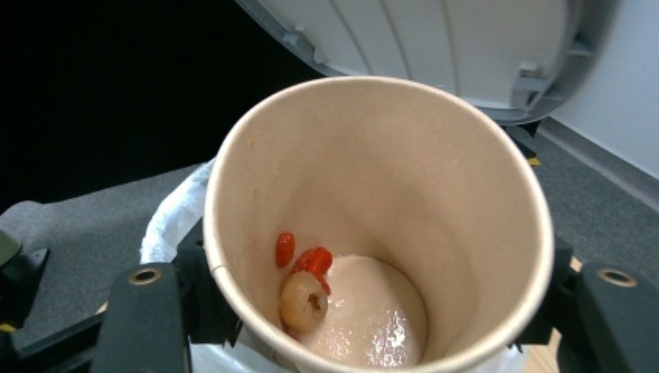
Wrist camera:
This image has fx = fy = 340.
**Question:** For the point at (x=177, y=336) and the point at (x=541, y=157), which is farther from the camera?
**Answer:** the point at (x=541, y=157)

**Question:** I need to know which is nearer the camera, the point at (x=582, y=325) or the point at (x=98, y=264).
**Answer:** the point at (x=582, y=325)

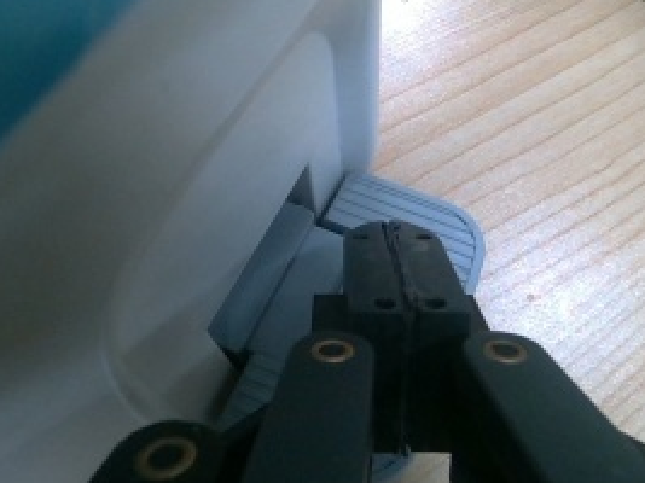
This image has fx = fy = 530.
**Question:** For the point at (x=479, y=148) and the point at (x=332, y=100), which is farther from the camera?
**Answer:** the point at (x=479, y=148)

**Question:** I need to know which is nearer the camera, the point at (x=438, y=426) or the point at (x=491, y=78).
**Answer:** the point at (x=438, y=426)

